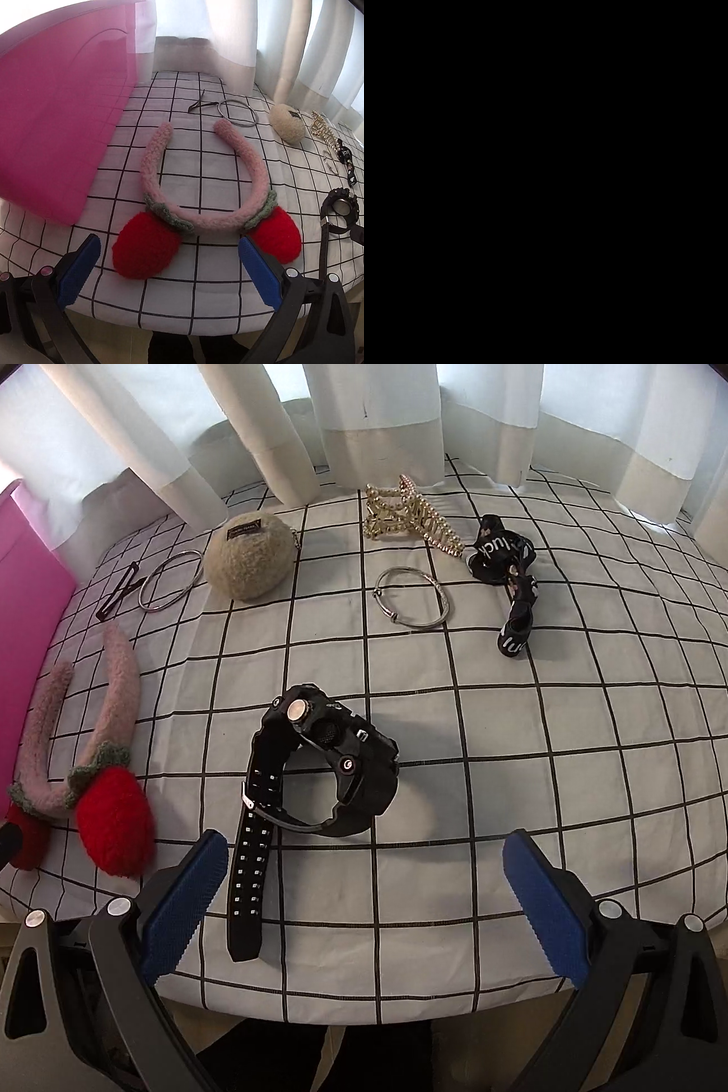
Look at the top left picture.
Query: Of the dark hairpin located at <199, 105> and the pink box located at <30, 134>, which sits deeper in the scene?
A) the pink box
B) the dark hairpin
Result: B)
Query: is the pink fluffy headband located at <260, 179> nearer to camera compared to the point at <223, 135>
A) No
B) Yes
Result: B)
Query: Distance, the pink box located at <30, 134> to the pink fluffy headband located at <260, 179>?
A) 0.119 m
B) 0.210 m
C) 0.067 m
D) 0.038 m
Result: B)
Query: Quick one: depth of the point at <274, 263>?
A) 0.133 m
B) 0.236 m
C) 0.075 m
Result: C)
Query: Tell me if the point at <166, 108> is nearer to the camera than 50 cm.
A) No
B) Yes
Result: B)
